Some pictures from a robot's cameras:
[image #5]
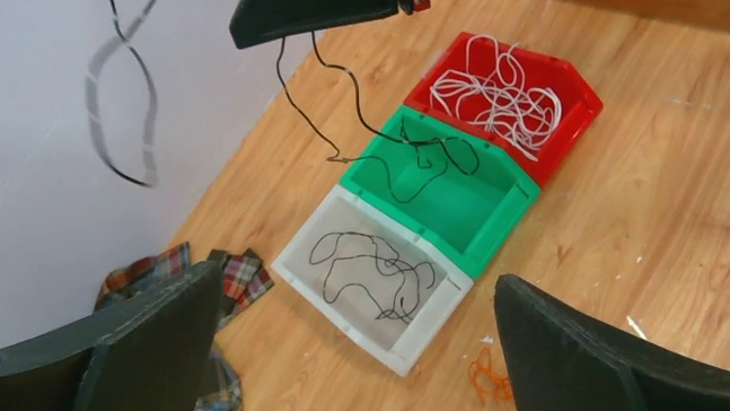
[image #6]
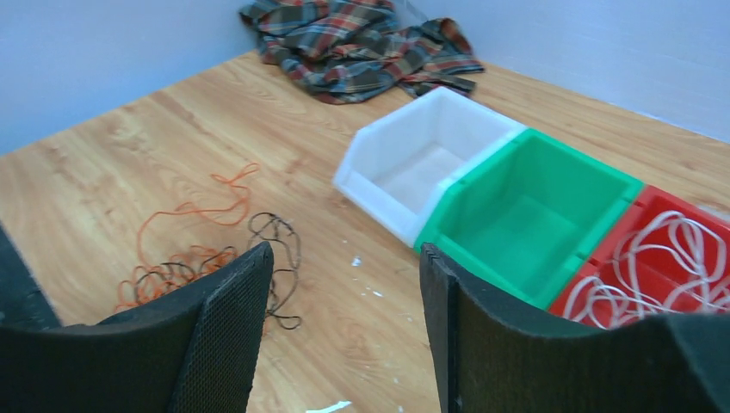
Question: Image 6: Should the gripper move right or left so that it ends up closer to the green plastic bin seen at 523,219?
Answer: right

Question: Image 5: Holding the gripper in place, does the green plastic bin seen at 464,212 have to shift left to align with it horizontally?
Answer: yes

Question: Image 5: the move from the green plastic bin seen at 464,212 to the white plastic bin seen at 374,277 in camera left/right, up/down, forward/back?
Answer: left by 4.1 inches / down by 2.9 inches / forward by 0.2 inches

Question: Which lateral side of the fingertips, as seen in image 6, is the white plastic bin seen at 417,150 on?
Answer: right

